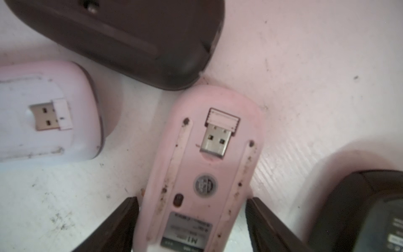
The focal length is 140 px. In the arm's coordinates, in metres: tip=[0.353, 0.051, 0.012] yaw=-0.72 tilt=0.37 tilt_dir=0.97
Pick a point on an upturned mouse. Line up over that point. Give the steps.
Upturned mouse: pixel (203, 170)
Going straight down, the gripper lands at: (195, 204)
Offset right in the picture ≈ 0.005 m
Offset up in the picture ≈ 0.031 m
Picture right, in the arm's axes = (cos(yaw), sin(yaw)) = (cos(-0.72), sin(-0.72)) = (0.752, -0.659)
Picture up, in the arm's axes = (-sin(yaw), cos(yaw)) = (0.659, 0.752)
Move = offset right × picture right + offset up × picture up = 0.005 × (0.752, -0.659) + 0.031 × (0.659, 0.752) = (0.024, 0.020) m
Goal = tip + move = (0.353, 0.051) + (0.024, 0.020) = (0.377, 0.071) m
Distance to move = √(0.024² + 0.020²) = 0.031 m
Lined up before the move (within 0.02 m)? 0.031 ≥ 0.02, so no
